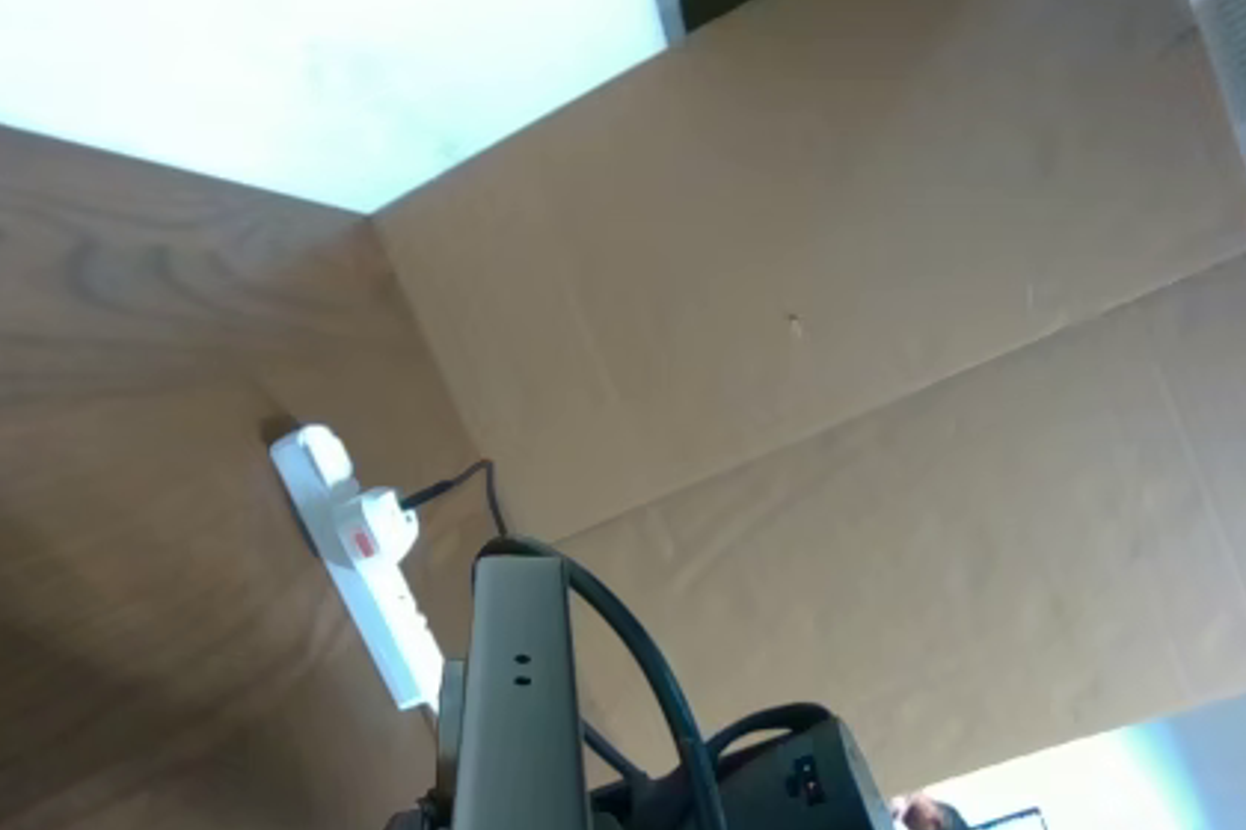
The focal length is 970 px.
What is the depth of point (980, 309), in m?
0.932
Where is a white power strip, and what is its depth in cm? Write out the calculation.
Location: (360, 526)
Opposite edges: (336, 583), (412, 543)
Apparent span = √((412 - 336)² + (583 - 543)²) = 86 px
Actual span ≈ 5.9 cm
Depth = focal length × actual span / apparent span = 970 × 5.9 / 86 = 66.5 cm
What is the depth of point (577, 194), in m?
0.996
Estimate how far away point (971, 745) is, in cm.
101.5
